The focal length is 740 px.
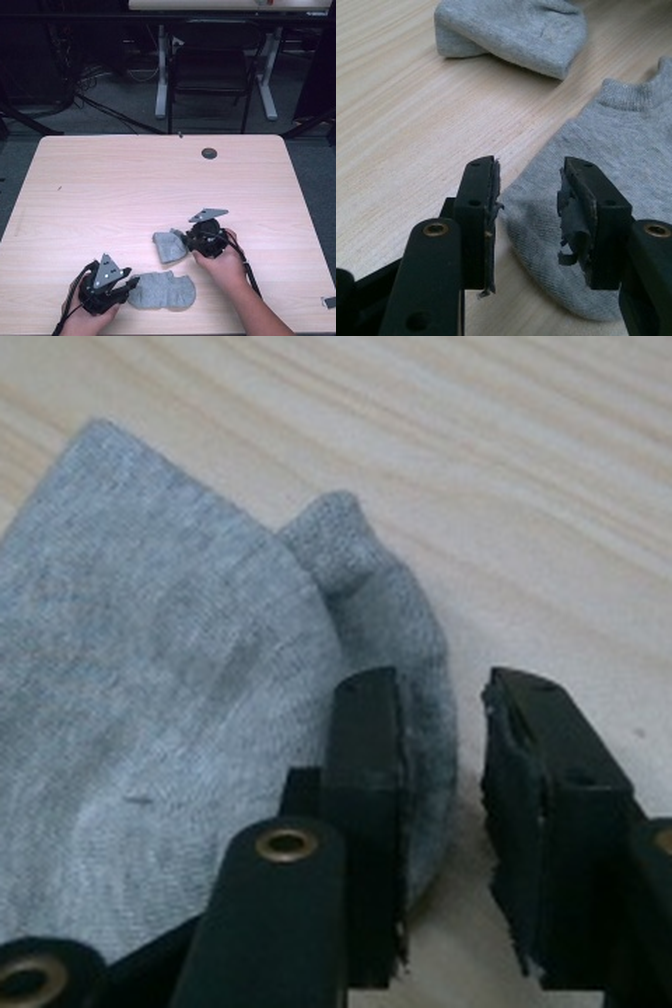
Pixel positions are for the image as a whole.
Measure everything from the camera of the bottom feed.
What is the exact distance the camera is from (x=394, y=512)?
14.5 cm

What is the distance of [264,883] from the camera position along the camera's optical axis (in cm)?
6.2

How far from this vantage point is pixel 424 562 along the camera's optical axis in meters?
0.138

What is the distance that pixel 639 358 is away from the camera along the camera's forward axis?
6.09 inches

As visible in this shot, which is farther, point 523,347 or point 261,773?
point 523,347

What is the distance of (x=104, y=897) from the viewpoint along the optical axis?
0.103 metres

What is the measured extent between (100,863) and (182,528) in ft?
0.163

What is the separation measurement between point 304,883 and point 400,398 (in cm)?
12.4

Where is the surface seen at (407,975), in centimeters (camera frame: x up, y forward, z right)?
(-4.4, 10.6, 1.0)

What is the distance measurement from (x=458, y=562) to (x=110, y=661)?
0.211 ft

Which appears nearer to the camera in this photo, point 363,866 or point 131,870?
point 363,866

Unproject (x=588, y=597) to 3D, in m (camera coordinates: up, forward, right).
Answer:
(0.013, 0.130, 0.045)

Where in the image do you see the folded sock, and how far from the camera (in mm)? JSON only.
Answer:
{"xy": [152, 736], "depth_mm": 114}

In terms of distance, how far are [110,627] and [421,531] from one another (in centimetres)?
6.1

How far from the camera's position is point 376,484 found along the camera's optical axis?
14.8cm

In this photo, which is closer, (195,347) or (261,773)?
(261,773)

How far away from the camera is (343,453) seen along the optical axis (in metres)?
0.153

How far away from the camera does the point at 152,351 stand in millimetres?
175
